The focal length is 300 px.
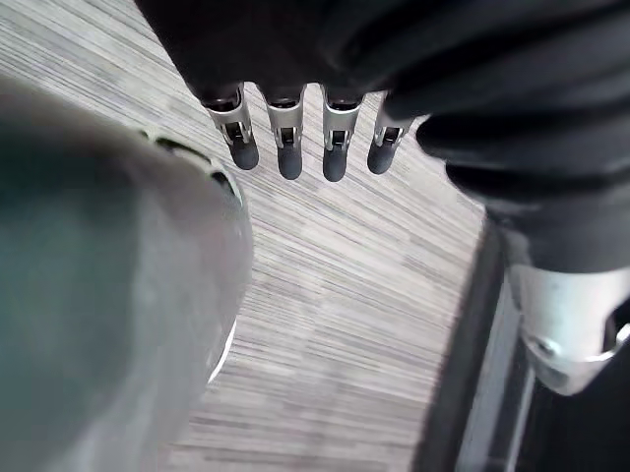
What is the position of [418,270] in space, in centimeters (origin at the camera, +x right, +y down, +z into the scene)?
(25.4, 7.2, 80.9)

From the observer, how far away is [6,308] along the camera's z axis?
7.1 centimetres

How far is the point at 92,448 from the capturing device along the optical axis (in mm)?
85

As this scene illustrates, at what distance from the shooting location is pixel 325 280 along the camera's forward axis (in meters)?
0.693

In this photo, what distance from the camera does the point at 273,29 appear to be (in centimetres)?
6.4

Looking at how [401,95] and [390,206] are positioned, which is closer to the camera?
[401,95]

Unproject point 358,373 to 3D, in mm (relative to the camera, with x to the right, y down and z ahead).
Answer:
(84, 316, 735)

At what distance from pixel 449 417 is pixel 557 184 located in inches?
36.84

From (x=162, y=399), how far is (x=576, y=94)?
14.9 cm

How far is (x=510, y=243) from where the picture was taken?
3.24 inches

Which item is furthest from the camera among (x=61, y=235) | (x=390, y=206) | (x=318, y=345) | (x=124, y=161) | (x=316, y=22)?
(x=390, y=206)

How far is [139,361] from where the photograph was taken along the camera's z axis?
101 millimetres

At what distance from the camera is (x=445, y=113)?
68mm

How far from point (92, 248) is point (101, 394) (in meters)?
0.043

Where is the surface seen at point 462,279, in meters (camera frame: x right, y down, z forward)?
(0.402, 0.104, 0.879)

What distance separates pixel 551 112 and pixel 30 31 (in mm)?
698

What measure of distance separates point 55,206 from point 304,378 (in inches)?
26.23

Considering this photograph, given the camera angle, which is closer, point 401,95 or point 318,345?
point 401,95

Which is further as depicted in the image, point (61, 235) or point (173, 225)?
point (173, 225)

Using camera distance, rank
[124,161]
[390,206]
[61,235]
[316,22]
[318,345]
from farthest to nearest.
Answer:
[390,206] → [318,345] → [124,161] → [61,235] → [316,22]

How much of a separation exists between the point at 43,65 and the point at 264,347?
0.610 meters

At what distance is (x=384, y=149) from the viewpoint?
147 millimetres

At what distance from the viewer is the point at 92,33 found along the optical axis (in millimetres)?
482
